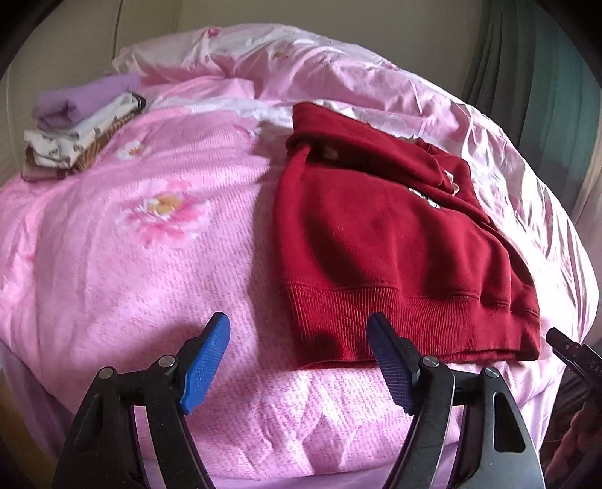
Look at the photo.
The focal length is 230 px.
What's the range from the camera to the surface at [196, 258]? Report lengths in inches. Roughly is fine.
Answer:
I'd say 6 inches.
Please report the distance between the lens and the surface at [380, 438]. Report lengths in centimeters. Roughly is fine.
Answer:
Depth: 11 centimeters.
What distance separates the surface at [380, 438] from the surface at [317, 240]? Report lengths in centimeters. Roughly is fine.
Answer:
Roughly 14 centimeters.
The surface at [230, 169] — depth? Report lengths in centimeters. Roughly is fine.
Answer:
Somewhere near 22 centimeters.
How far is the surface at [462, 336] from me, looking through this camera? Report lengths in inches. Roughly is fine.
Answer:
About 6 inches.
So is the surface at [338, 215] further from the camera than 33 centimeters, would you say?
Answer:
No
